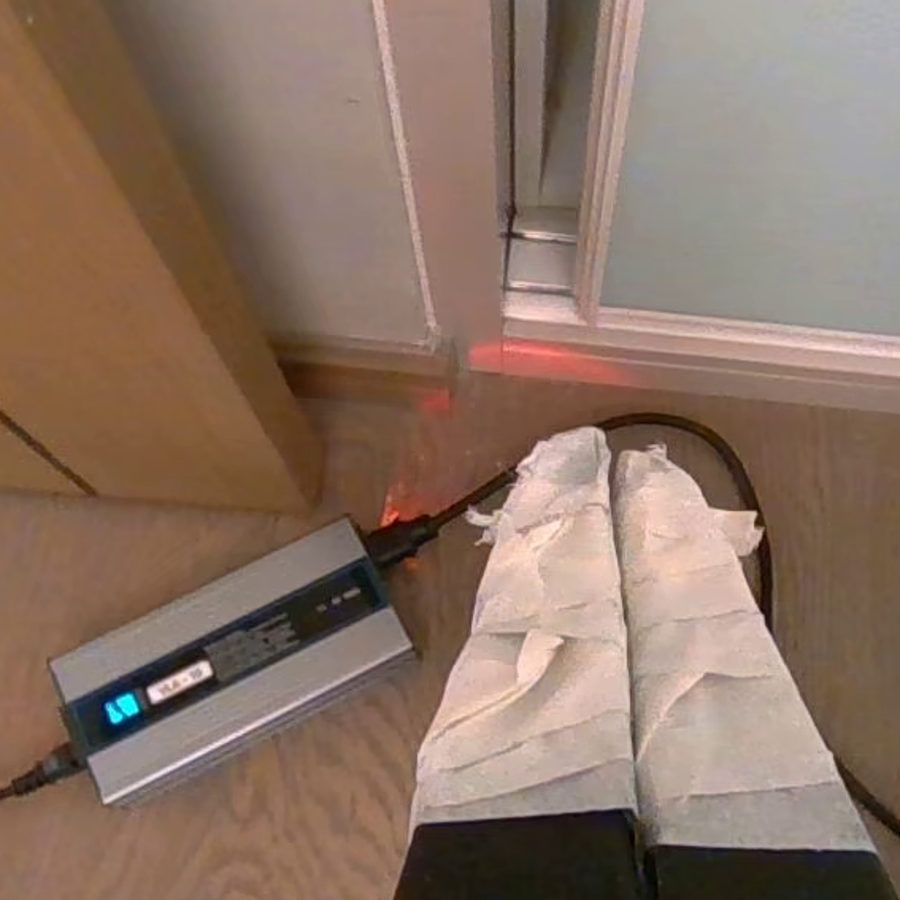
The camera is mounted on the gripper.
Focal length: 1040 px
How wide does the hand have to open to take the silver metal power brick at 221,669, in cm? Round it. 10 cm
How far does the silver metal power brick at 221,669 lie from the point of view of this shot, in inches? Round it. 25 in
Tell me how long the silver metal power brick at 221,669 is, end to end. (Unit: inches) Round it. 8 in
